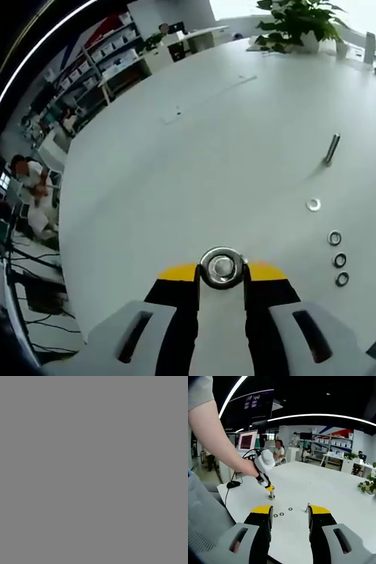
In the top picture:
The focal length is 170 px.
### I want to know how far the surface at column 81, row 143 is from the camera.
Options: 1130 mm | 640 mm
640 mm

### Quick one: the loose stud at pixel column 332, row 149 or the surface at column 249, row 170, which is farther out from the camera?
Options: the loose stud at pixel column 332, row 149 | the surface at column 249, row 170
the surface at column 249, row 170

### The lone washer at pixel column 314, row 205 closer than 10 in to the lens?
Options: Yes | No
Yes

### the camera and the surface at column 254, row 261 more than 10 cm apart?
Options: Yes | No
Yes

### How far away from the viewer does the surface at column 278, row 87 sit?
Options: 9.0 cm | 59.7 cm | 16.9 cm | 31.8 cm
31.8 cm

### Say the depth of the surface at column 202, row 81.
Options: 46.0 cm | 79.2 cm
46.0 cm

